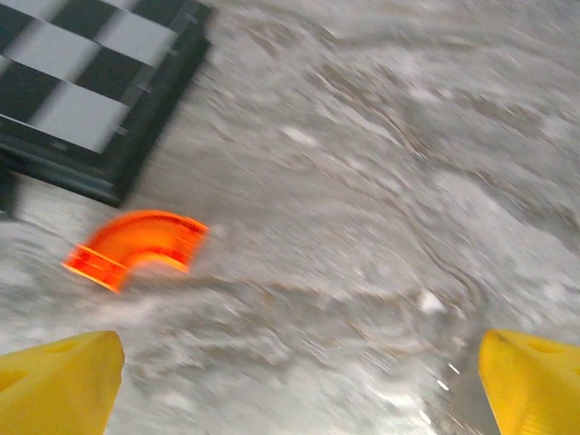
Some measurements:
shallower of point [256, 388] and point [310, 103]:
point [256, 388]
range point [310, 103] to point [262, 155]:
7.7 centimetres
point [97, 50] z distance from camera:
25.3 centimetres
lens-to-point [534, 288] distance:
31.8 centimetres
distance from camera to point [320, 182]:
30.5 centimetres
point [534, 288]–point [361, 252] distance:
16.9 centimetres
